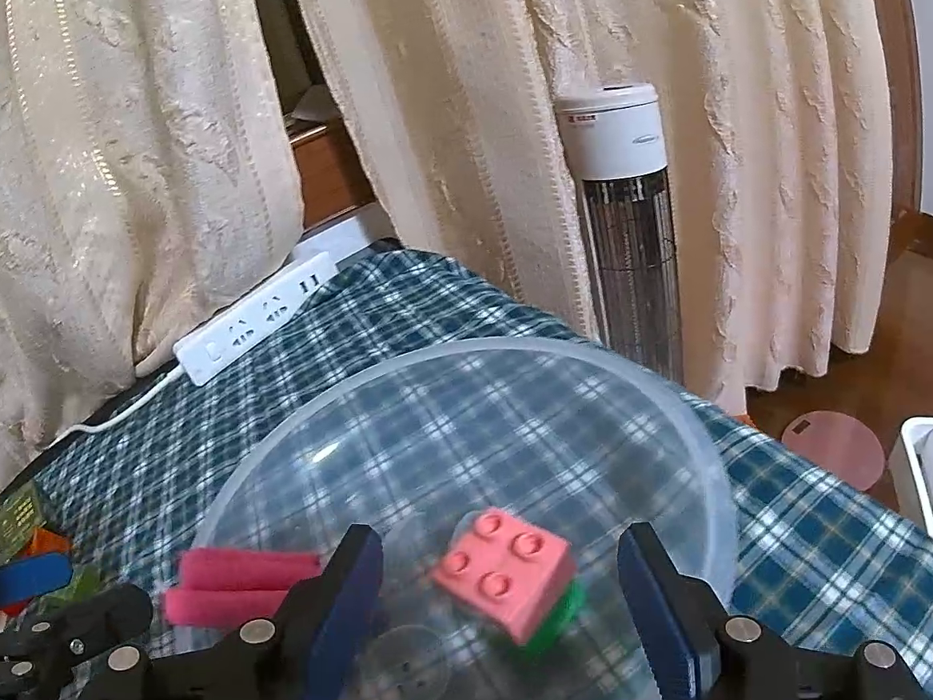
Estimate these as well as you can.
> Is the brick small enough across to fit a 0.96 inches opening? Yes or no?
no
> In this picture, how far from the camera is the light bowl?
about 10.2 inches
